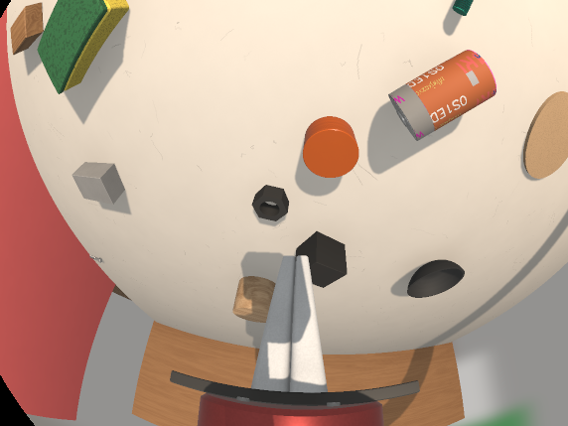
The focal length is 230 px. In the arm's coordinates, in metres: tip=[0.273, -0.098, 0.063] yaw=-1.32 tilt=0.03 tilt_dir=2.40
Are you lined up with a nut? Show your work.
Nut: pixel (270, 209)
Going straight down, the gripper lands at: (302, 188)
Offset right in the picture ≈ -0.028 m
Offset up in the picture ≈ -0.018 m
Picture right, in the arm's axes = (cos(yaw), sin(yaw)) = (cos(-1.32), sin(-1.32)) = (0.248, -0.969)
Picture up, in the arm's axes = (-sin(yaw), cos(yaw)) = (0.969, 0.248)
Move = offset right · picture right + offset up · picture up = -0.028 · (0.248, -0.969) + (-0.018) · (0.969, 0.248) = (-0.024, 0.023) m
Goal = tip + move = (0.273, -0.098) + (-0.024, 0.023) = (0.249, -0.075) m
Length of the move = √((-0.024)² + 0.023²) = 0.033 m
Lined up (within 0.02 m)? 0.033 ≥ 0.02, so no
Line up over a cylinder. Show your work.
Cylinder: pixel (330, 147)
Going straight down, the gripper lands at: (302, 188)
Offset right in the picture ≈ 0.019 m
Offset up in the picture ≈ 0.050 m
Picture right, in the arm's axes = (cos(yaw), sin(yaw)) = (cos(-1.32), sin(-1.32)) = (0.248, -0.969)
Picture up, in the arm's axes = (-sin(yaw), cos(yaw)) = (0.969, 0.248)
Move = offset right · picture right + offset up · picture up = 0.019 · (0.248, -0.969) + 0.050 · (0.969, 0.248) = (0.053, -0.006) m
Goal = tip + move = (0.273, -0.098) + (0.053, -0.006) = (0.326, -0.104) m
Length of the move = √(0.053² + (-0.006)²) = 0.053 m
Lined up before moving (within 0.02 m)? 0.053 ≥ 0.02, so no
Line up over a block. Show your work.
Block: pixel (324, 258)
Going straight down, the gripper lands at: (302, 188)
Offset right in the picture ≈ 0.019 m
Offset up in the picture ≈ -0.056 m
Picture right, in the arm's axes = (cos(yaw), sin(yaw)) = (cos(-1.32), sin(-1.32)) = (0.248, -0.969)
Picture up, in the arm's axes = (-sin(yaw), cos(yaw)) = (0.969, 0.248)
Move = offset right · picture right + offset up · picture up = 0.019 · (0.248, -0.969) + (-0.056) · (0.969, 0.248) = (-0.050, -0.032) m
Goal = tip + move = (0.273, -0.098) + (-0.050, -0.032) = (0.223, -0.130) m
Length of the move = √((-0.050)² + (-0.032)²) = 0.059 m
Lined up before moving (within 0.02 m)? 0.059 ≥ 0.02, so no
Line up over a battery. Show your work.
Battery: pixel (444, 93)
Going straight down, the gripper lands at: (302, 188)
Offset right in the picture ≈ 0.078 m
Offset up in the picture ≈ 0.091 m
Picture right, in the arm's axes = (cos(yaw), sin(yaw)) = (cos(-1.32), sin(-1.32)) = (0.248, -0.969)
Picture up, in the arm's axes = (-sin(yaw), cos(yaw)) = (0.969, 0.248)
Move = offset right · picture right + offset up · picture up = 0.078 · (0.248, -0.969) + 0.091 · (0.969, 0.248) = (0.108, -0.053) m
Goal = tip + move = (0.273, -0.098) + (0.108, -0.053) = (0.381, -0.151) m
Length of the move = √(0.108² + (-0.053)²) = 0.120 m
Lined up before moving (within 0.02 m)? 0.120 ≥ 0.02, so no
